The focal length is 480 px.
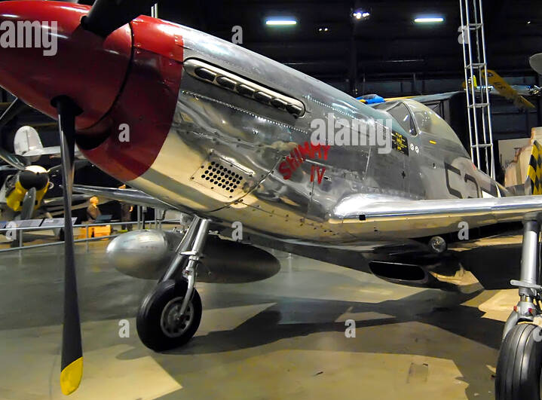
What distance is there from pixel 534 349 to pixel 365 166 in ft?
5.43

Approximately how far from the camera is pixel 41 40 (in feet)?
7.17

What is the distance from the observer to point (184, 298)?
3.75m

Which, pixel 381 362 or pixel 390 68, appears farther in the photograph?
pixel 390 68

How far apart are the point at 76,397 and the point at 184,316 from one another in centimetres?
96

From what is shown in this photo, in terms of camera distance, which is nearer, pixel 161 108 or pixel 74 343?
pixel 74 343

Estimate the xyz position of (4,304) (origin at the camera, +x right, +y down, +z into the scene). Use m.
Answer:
(-2.77, 1.09, 5.79)

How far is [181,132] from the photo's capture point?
2.52 metres

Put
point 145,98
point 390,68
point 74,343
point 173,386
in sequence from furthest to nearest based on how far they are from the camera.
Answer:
point 390,68, point 173,386, point 145,98, point 74,343

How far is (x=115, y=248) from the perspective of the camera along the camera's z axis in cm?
426

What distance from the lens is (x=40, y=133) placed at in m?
22.4

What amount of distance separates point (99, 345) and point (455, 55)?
639 inches

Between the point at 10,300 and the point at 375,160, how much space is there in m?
4.64

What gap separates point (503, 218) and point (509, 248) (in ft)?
2.94

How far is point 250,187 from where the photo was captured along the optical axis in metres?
2.78

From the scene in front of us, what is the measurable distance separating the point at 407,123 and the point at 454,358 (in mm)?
1917

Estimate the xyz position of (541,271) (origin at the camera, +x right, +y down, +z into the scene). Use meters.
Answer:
(1.55, 0.42, 2.59)

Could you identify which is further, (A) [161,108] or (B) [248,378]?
(B) [248,378]

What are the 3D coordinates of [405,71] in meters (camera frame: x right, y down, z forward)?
(5.32, -5.04, 18.15)

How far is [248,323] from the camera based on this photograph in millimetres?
4502

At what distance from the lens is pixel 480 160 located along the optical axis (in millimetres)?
8326

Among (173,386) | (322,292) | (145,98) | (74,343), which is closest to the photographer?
(74,343)

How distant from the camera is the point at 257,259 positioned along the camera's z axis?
428cm
